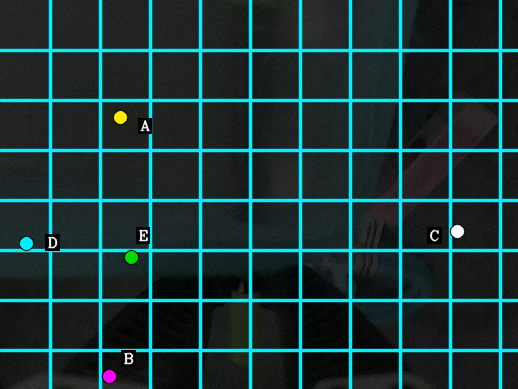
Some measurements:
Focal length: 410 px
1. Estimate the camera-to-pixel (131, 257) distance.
10.5 centimeters
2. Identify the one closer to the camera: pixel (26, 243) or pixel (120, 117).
pixel (26, 243)
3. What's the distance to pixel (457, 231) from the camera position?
19.8 centimeters
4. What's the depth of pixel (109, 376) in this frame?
8.0 centimeters
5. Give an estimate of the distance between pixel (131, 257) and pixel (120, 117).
8.0 centimeters
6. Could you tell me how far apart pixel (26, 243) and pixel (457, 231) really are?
18.2 centimeters
